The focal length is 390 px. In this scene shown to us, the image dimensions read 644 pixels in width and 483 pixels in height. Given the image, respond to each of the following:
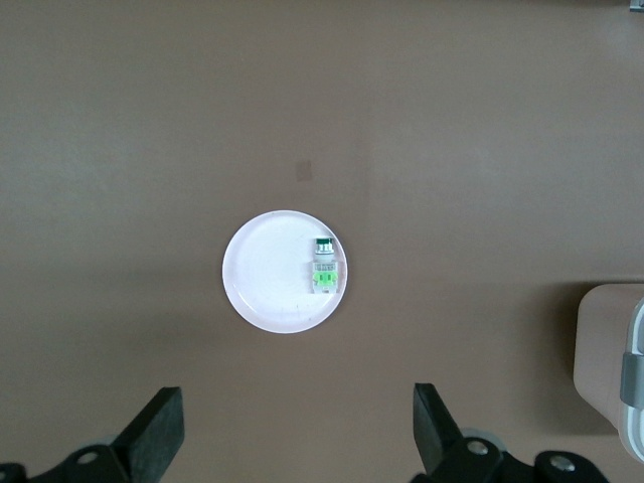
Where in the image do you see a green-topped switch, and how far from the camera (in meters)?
[322, 266], 0.568 meters

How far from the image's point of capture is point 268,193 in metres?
0.58

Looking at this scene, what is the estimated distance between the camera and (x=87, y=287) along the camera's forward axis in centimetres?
58.5

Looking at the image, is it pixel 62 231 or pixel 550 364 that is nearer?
pixel 62 231

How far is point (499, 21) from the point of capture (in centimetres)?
57.0

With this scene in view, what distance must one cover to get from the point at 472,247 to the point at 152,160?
49.9 centimetres

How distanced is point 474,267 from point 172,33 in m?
0.56

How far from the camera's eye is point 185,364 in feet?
1.98

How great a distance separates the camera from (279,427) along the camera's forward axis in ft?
2.02

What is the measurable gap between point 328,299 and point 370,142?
24.4 centimetres

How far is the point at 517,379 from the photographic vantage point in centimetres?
62.6

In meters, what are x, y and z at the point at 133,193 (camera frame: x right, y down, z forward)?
(-0.284, -0.077, 0.574)

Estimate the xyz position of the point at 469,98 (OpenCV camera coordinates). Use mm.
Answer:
(215, -221, 579)

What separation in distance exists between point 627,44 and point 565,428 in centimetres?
60.7

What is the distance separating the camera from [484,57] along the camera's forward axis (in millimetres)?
574

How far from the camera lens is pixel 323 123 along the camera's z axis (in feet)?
1.89

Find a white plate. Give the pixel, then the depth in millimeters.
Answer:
[264, 287], 594 millimeters

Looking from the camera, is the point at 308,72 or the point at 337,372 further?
the point at 337,372

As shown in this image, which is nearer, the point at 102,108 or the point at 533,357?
the point at 102,108
